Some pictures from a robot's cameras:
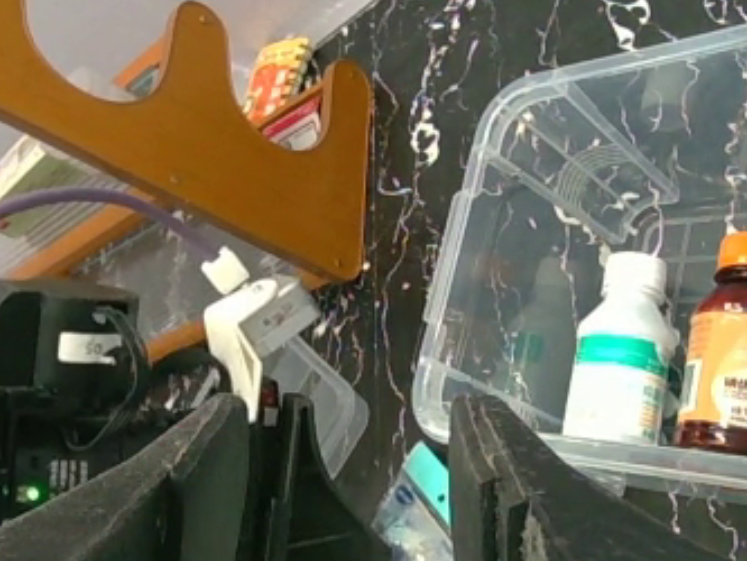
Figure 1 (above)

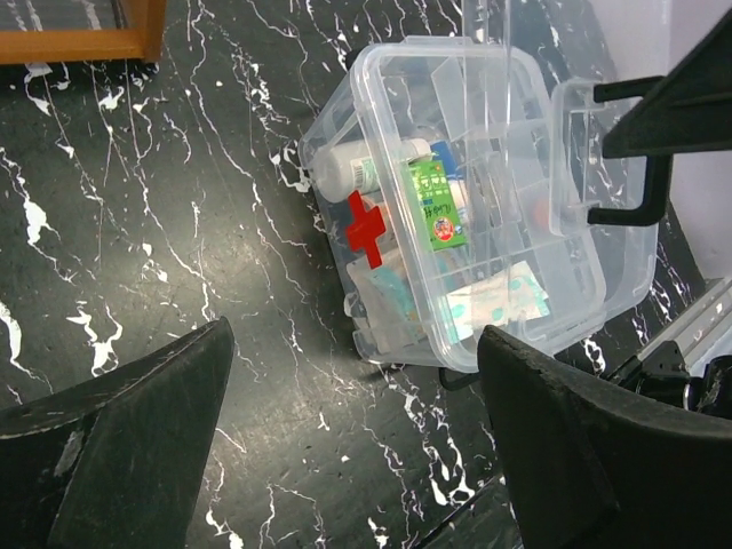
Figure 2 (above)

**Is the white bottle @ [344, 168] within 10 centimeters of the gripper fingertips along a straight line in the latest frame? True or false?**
False

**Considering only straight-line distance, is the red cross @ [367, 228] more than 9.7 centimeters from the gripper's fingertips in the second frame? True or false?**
True

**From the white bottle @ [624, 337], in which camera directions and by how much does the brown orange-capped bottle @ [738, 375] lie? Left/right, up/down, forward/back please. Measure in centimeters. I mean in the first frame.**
3.4 centimeters right, 1.4 centimeters down, 4.7 centimeters back

